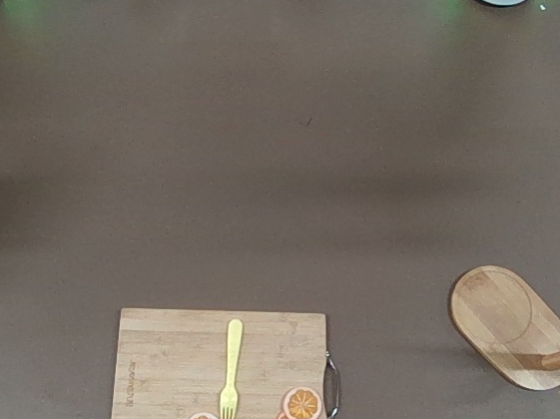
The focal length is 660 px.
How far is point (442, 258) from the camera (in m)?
1.098
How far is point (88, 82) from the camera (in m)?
1.234
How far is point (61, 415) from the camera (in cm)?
102.4
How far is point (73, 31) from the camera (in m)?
1.276
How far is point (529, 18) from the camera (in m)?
1.259
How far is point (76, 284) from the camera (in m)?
1.097
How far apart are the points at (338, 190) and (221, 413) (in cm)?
42.6
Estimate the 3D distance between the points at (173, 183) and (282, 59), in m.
0.319
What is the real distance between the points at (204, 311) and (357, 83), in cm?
51.5
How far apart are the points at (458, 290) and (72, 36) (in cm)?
84.6
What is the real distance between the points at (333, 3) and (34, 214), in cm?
69.6
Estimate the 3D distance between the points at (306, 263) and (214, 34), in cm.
47.7
